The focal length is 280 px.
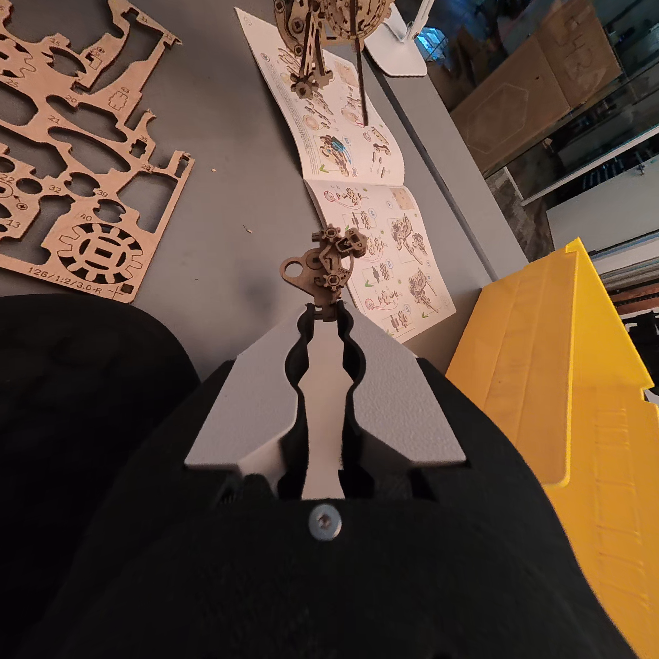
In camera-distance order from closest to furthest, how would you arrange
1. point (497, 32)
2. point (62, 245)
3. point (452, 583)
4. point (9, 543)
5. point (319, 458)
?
1. point (452, 583)
2. point (9, 543)
3. point (62, 245)
4. point (319, 458)
5. point (497, 32)

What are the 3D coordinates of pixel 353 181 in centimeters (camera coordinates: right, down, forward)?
(2.2, -13.7, 25.6)

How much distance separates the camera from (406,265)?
0.893 feet

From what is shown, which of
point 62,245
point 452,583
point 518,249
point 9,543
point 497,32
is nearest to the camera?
point 452,583

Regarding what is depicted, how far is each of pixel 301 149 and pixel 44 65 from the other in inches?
5.67

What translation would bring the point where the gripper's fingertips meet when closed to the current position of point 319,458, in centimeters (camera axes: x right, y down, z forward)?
(-0.5, 9.2, 1.6)

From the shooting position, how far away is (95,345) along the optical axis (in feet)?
0.352

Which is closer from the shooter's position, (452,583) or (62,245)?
(452,583)

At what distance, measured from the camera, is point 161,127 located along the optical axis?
16.3cm

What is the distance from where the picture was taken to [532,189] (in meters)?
3.495

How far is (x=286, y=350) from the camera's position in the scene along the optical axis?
9.9 cm

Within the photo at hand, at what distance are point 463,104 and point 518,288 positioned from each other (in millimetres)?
2611

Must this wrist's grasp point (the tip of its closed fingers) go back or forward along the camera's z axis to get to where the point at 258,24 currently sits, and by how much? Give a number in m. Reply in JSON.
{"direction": "forward", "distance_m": 0.081}

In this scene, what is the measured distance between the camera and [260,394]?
0.268 feet

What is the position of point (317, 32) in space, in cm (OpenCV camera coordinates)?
(-0.8, -19.4, 18.1)

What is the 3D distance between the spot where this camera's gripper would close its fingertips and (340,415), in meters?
0.079

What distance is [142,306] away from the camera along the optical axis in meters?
0.135

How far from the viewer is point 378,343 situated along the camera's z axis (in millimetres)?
103

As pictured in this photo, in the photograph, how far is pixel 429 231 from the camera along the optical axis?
1.038ft

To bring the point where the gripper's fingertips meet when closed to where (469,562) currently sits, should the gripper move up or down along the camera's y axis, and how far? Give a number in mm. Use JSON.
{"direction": "down", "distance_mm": 51}

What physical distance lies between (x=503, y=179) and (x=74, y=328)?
3.856 metres

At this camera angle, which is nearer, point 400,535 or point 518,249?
point 400,535

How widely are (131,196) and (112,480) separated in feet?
0.439

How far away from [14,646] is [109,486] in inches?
1.63

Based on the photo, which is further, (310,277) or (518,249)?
(518,249)

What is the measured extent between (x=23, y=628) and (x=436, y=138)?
541 mm

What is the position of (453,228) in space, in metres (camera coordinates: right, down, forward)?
(0.159, -0.130, 0.356)
